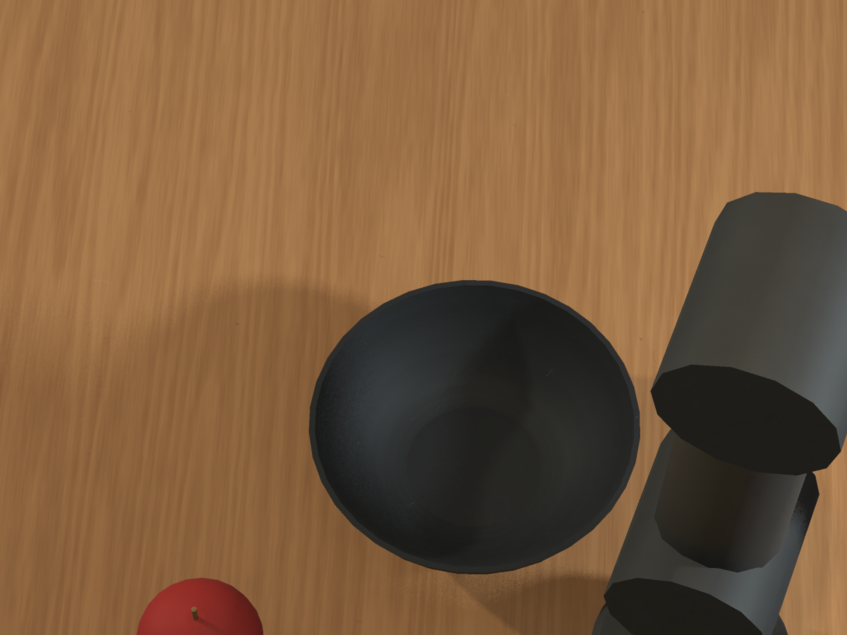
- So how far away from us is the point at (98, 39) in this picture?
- 1.52 m
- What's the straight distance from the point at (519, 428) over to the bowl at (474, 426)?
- 0.02 m
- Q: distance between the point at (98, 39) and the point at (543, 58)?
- 0.25 m
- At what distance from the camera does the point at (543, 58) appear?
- 1.52 m
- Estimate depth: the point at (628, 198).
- 1.47 m
